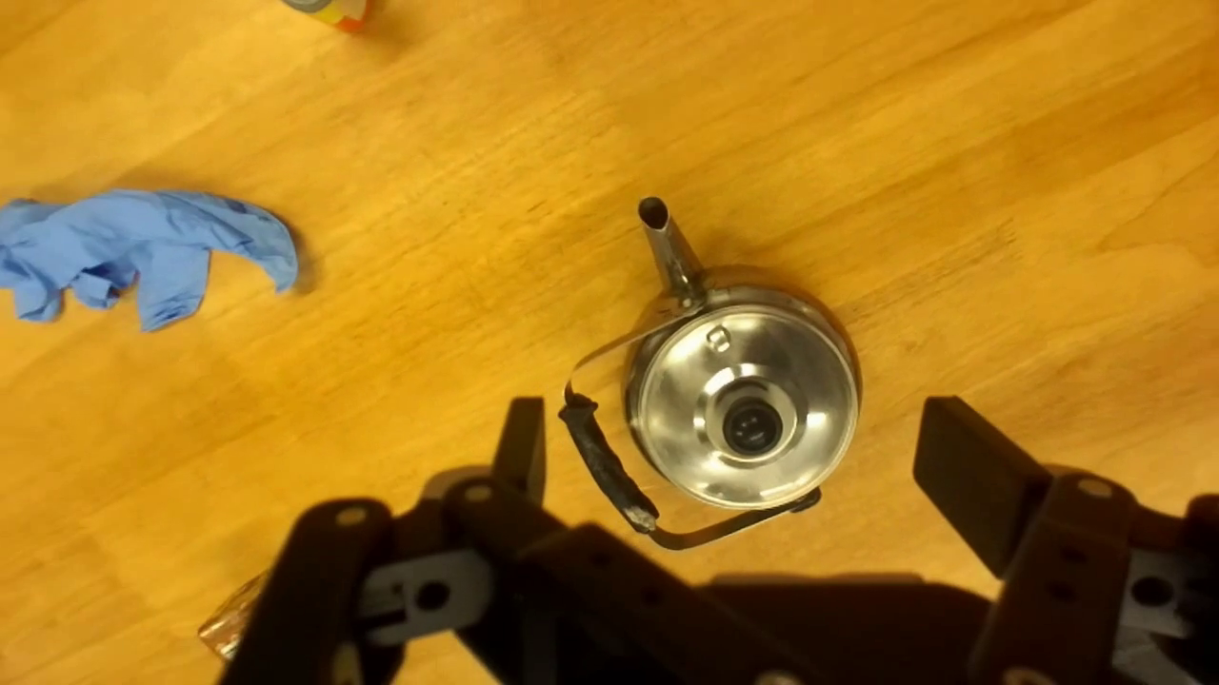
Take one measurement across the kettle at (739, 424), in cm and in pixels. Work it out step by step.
Physical size ≈ 13.0 cm
Edge pixels: (611, 341), (824, 479)
Size in the image = √((824 − 611)² + (479 − 341)²) = 254 px
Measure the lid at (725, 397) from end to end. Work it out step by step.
Physical size ≈ 9.4 cm
Edge pixels: (647, 366), (846, 445)
Size in the image = √((846 − 647)² + (445 − 366)²) = 214 px
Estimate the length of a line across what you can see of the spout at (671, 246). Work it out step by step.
Physical size ≈ 4.9 cm
Edge pixels: (654, 197), (692, 304)
Size in the image = √((692 − 654)² + (304 − 197)²) = 114 px
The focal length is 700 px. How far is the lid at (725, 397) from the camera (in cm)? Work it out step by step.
Distance = focal length × physical size ÷ size in the image = 700 × 9.4 ÷ 214 = 30.7 cm
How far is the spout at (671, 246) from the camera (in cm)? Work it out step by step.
Distance = focal length × physical size ÷ size in the image = 700 × 4.9 ÷ 114 = 30.1 cm
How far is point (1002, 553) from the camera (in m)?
0.13
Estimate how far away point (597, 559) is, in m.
0.09
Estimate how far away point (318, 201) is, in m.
0.37
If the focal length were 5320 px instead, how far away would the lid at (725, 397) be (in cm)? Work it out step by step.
Distance = focal length × physical size ÷ size in the image = 5320 × 9.4 ÷ 214 = 233.7 cm
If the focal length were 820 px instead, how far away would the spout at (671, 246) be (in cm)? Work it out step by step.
Distance = focal length × physical size ÷ size in the image = 820 × 4.9 ÷ 114 = 35.2 cm
